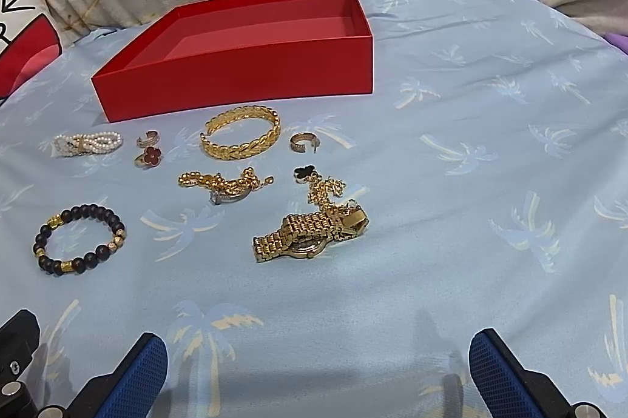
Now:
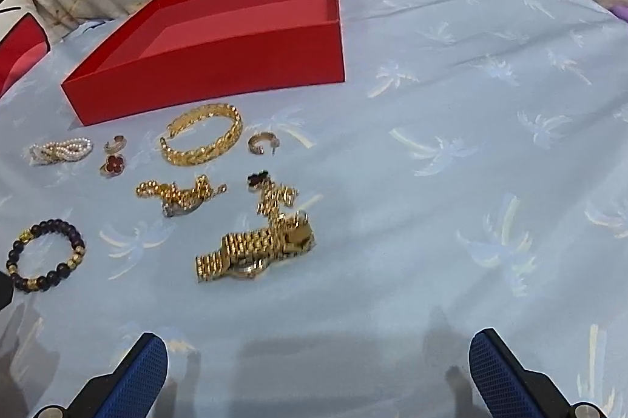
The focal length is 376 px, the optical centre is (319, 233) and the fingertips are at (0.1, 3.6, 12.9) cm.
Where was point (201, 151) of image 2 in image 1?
[244, 146]
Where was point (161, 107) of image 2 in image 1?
[191, 108]
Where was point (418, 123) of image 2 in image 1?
[444, 131]
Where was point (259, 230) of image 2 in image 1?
[317, 213]
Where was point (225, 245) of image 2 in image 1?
[286, 225]
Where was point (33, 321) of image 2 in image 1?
[67, 304]
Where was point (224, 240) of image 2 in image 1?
[285, 221]
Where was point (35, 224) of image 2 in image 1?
[66, 209]
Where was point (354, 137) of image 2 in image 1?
[388, 141]
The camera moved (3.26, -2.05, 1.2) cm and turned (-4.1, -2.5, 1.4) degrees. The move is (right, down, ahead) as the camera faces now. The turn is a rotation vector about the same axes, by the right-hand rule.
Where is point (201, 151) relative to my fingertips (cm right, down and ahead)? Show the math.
Same point in image 1: (244, 146)
Lens distortion: too large to triangulate
Depth ≈ 21.4 cm
Right of the camera ≈ -7.1 cm
Down from the camera ≈ -4.9 cm
From the fingertips = (right, down, depth) − fingertips = (-7.1, -4.9, 21.4) − (0.1, 3.6, 12.9) = (-7.2, -8.5, 8.5) cm
If I closed now, would that point be between the fingertips? no
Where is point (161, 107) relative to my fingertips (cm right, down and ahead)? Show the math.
Same point in image 1: (191, 108)
Lens distortion: too large to triangulate
Depth ≈ 27.7 cm
Right of the camera ≈ -12.9 cm
Down from the camera ≈ -10.3 cm
From the fingertips = (right, down, depth) − fingertips = (-12.9, -10.3, 27.7) − (0.1, 3.6, 12.9) = (-13.0, -13.9, 14.8) cm
If I closed now, would that point be between the fingertips? no
